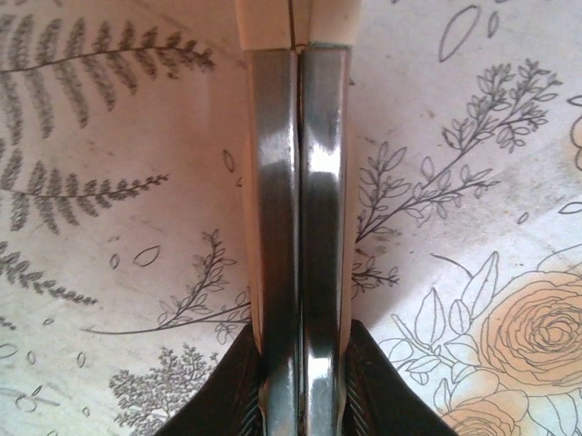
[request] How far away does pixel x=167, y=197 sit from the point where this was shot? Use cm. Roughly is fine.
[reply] about 8 cm
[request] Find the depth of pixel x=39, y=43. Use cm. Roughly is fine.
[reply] about 7 cm
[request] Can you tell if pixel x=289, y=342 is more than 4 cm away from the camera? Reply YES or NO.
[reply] YES
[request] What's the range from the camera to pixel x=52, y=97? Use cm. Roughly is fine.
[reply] about 8 cm
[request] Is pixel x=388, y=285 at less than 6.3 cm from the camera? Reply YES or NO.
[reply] NO
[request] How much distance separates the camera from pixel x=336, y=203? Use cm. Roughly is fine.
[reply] about 7 cm
